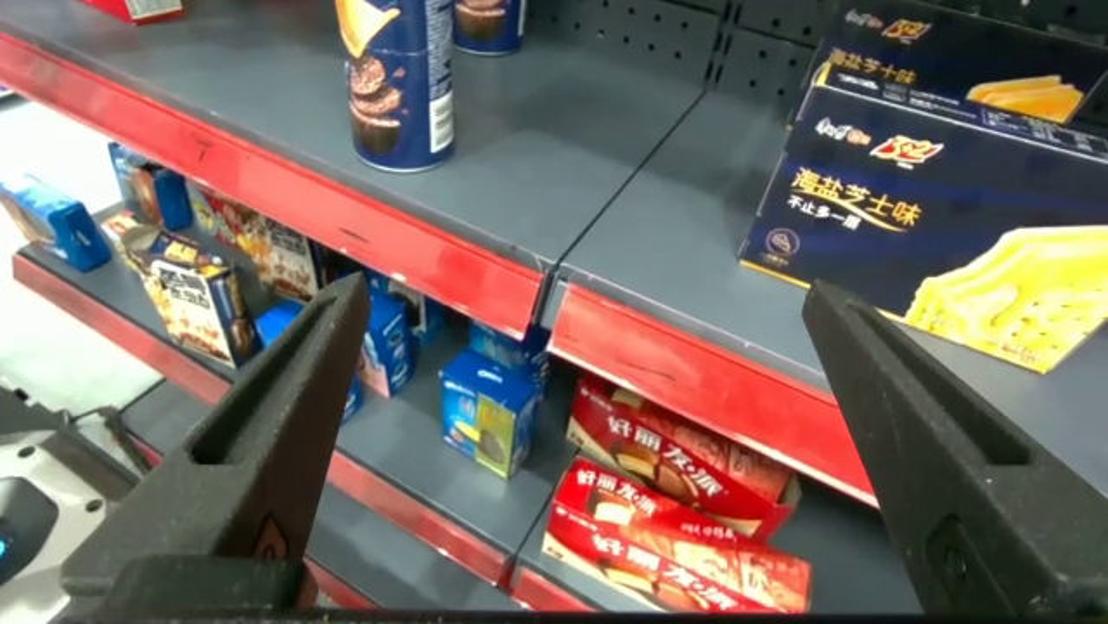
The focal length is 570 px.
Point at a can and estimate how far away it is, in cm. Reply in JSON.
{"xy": [393, 32], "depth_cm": 28.6}
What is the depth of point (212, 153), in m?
0.374
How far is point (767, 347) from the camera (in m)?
0.268
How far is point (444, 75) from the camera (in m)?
0.317
